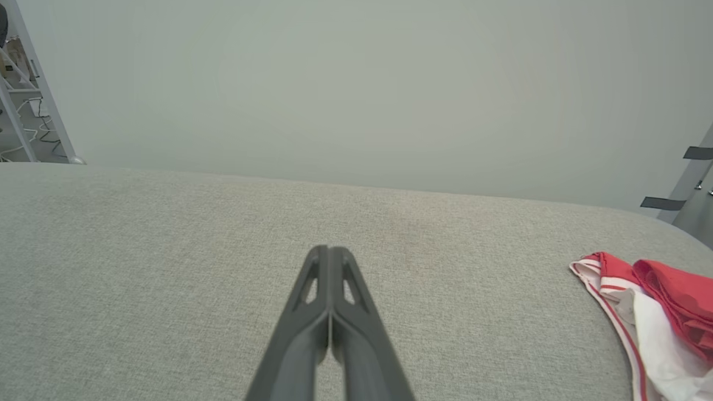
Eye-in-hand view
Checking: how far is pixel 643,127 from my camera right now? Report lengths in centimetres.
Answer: 59.2 centimetres
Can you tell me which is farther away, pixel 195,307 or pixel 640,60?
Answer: pixel 640,60
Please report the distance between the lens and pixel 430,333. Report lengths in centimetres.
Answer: 26.6 centimetres
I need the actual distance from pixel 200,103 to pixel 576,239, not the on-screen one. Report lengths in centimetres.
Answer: 62.8 centimetres
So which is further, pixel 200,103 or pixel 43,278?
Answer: pixel 200,103
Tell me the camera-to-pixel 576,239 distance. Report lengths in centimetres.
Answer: 39.7 centimetres
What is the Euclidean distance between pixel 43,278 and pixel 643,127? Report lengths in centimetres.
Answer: 79.0 centimetres
